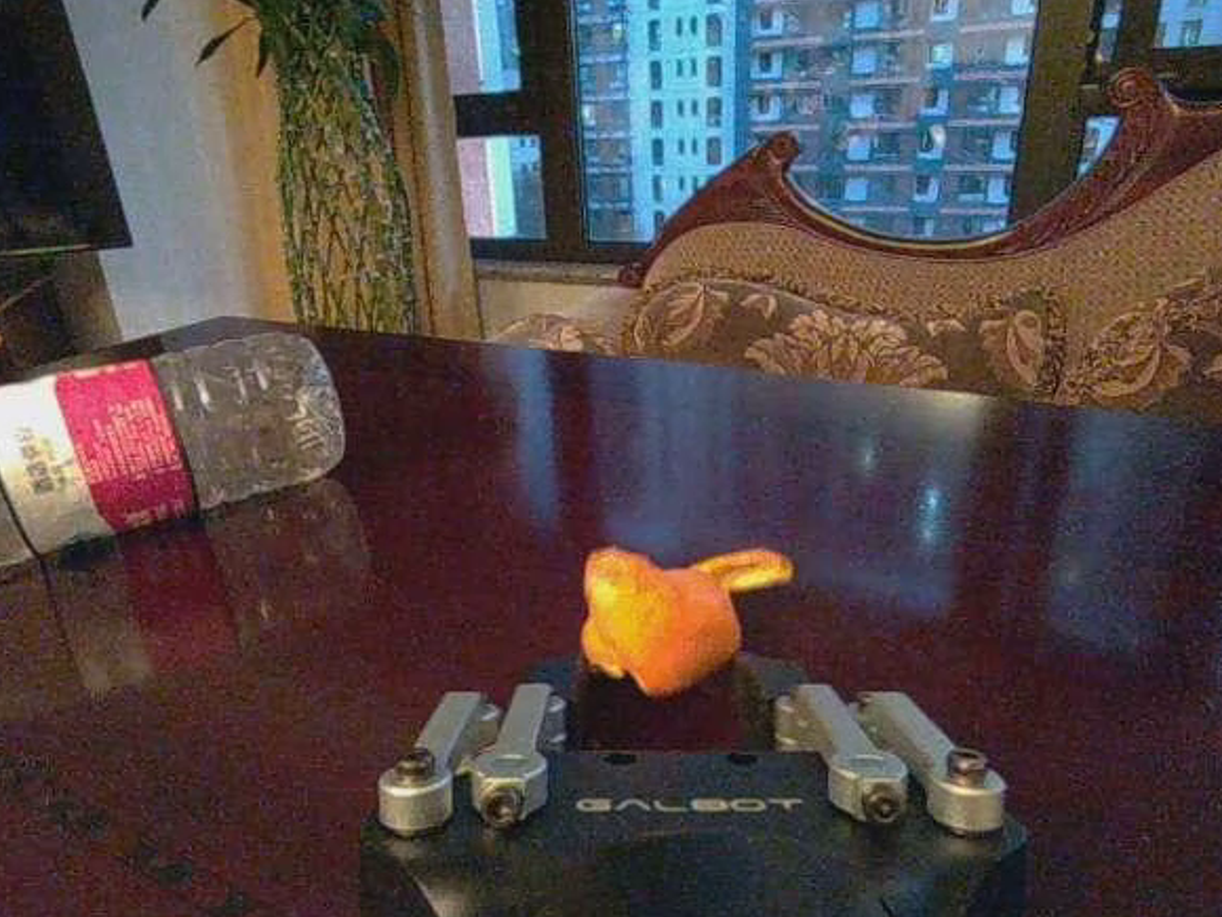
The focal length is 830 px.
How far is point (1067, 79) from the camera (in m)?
1.743
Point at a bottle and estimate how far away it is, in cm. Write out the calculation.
Location: (131, 443)
Endpoints: (127, 363), (159, 518)
Apparent size = sqrt((159 - 127)^2 + (518 - 363)^2) = 158 px
True size: about 5.7 cm
Depth = focal length * true size / apparent size = 830 * 5.7 / 158 = 29.9 cm
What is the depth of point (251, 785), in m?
0.189
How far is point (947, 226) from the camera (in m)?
1.962
